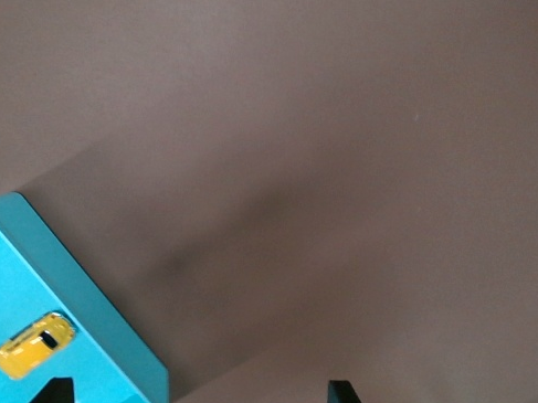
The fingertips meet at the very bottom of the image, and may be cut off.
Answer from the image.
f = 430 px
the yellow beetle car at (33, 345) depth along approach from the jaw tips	32.9 centimeters
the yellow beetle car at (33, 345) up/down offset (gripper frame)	Down 10.8 centimeters
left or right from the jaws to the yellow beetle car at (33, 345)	Left
